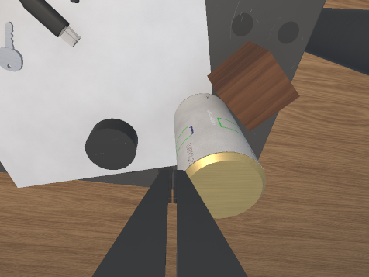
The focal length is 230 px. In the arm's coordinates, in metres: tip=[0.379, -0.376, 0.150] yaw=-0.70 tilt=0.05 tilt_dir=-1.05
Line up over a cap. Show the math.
Cap: pixel (111, 144)
Going straight down, the gripper lands at: (169, 104)
Offset right in the picture ≈ -0.067 m
Offset up in the picture ≈ -0.040 m
Picture right, in the arm's axes = (cos(yaw), sin(yaw)) = (cos(-0.70), sin(-0.70)) = (0.765, -0.644)
Picture up, in the arm's axes = (-sin(yaw), cos(yaw)) = (0.644, 0.765)
Move = offset right × picture right + offset up × picture up = -0.067 × (0.765, -0.644) + (-0.040) × (0.644, 0.765) = (-0.077, 0.013) m
New position = tip + move = (0.379, -0.376) + (-0.077, 0.013) = (0.302, -0.363) m
Distance to move = √((-0.077)² + 0.013²) = 0.078 m
Lined up before moving (within 0.02 m)? 0.078 ≥ 0.02, so no
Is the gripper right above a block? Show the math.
Block: pixel (252, 85)
Going straight down, the gripper lands at: (169, 104)
Offset right in the picture ≈ 0.071 m
Offset up in the picture ≈ 0.041 m
Picture right, in the arm's axes = (cos(yaw), sin(yaw)) = (cos(-0.70), sin(-0.70)) = (0.765, -0.644)
Picture up, in the arm's axes = (-sin(yaw), cos(yaw)) = (0.644, 0.765)
Move = offset right × picture right + offset up × picture up = 0.071 × (0.765, -0.644) + 0.041 × (0.644, 0.765) = (0.081, -0.014) m
New position = tip + move = (0.379, -0.376) + (0.081, -0.014) = (0.460, -0.390) m
Distance to move = √(0.081² + (-0.014)²) = 0.082 m
Lined up (within 0.02 m)? 0.082 ≥ 0.02, so no
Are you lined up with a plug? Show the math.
Plug: pixel (48, 16)
Going straight down, the gripper lands at: (169, 104)
Offset right in the picture ≈ -0.113 m
Offset up in the picture ≈ 0.092 m
Picture right, in the arm's axes = (cos(yaw), sin(yaw)) = (cos(-0.70), sin(-0.70)) = (0.765, -0.644)
Picture up, in the arm's axes = (-sin(yaw), cos(yaw)) = (0.644, 0.765)
Move = offset right × picture right + offset up × picture up = -0.113 × (0.765, -0.644) + 0.092 × (0.644, 0.765) = (-0.027, 0.143) m
New position = tip + move = (0.379, -0.376) + (-0.027, 0.143) = (0.352, -0.233) m
Distance to move = √((-0.027)² + 0.143²) = 0.146 m
Lined up (within 0.02 m)? 0.146 ≥ 0.02, so no
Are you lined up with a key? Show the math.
Key: pixel (9, 52)
Going straight down, the gripper lands at: (169, 104)
Offset right in the picture ≈ -0.164 m
Offset up in the picture ≈ 0.058 m
Picture right, in the arm's axes = (cos(yaw), sin(yaw)) = (cos(-0.70), sin(-0.70)) = (0.765, -0.644)
Picture up, in the arm's axes = (-sin(yaw), cos(yaw)) = (0.644, 0.765)
Move = offset right × picture right + offset up × picture up = -0.164 × (0.765, -0.644) + 0.058 × (0.644, 0.765) = (-0.088, 0.150) m
New position = tip + move = (0.379, -0.376) + (-0.088, 0.150) = (0.291, -0.226) m
Distance to move = √((-0.088)² + 0.150²) = 0.174 m
Lined up (within 0.02 m)? 0.174 ≥ 0.02, so no
